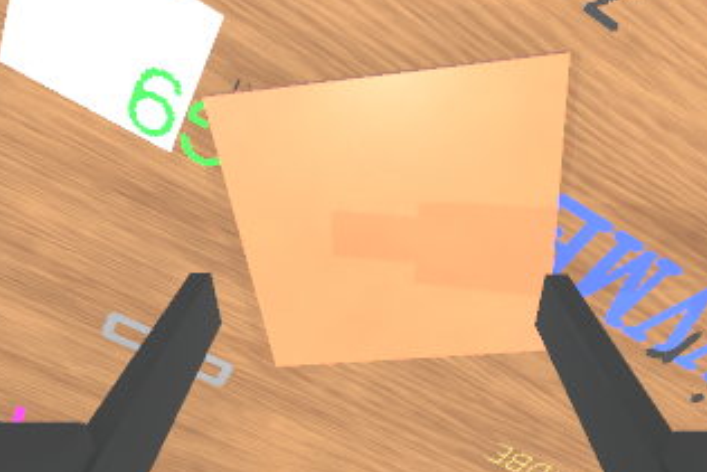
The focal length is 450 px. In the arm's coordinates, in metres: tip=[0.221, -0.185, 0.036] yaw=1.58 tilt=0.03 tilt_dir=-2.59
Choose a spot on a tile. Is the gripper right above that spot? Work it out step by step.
Tile: pixel (399, 206)
Going straight down, the gripper lands at: (378, 229)
Offset right in the picture: about 0.006 m
Offset up in the picture: about 0.007 m
Picture right, in the arm's axes = (cos(yaw), sin(yaw)) = (cos(1.58), sin(1.58)) = (-0.009, 1.000)
Picture up, in the arm's axes = (-sin(yaw), cos(yaw)) = (-1.000, -0.009)
Move = offset right * picture right + offset up * picture up = 0.006 * (-0.009, 1.000) + 0.007 * (-1.000, -0.009) = (-0.007, 0.006) m
Target = tip + move = (0.221, -0.185) + (-0.007, 0.006) = (0.214, -0.179) m
Length of the move = sqrt((-0.007)^2 + 0.006^2) = 0.009 m
Lined up (within 0.02 m)? 0.009 < 0.02, so yes
